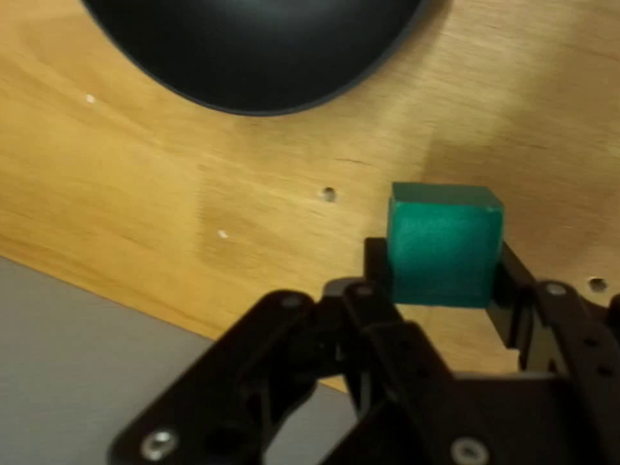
Grasp planning: width of the green block?

35 millimeters.

How much is the distance from the green block at (445,217) to the black bowl at (259,57)?

147 millimeters.

